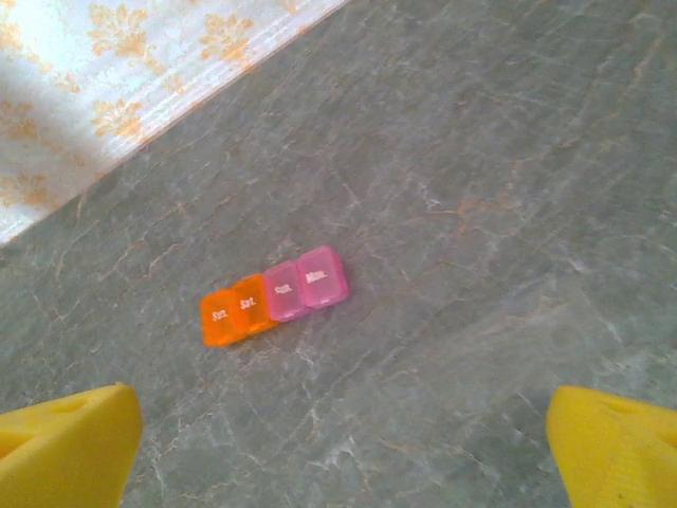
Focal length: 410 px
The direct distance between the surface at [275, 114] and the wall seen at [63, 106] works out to 21 cm.
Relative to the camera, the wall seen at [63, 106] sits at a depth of 40 cm.
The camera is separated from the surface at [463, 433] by 24 cm.
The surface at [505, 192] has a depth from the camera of 28 cm.
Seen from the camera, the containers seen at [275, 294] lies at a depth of 30 cm.
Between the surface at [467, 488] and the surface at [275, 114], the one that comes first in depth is the surface at [467, 488].
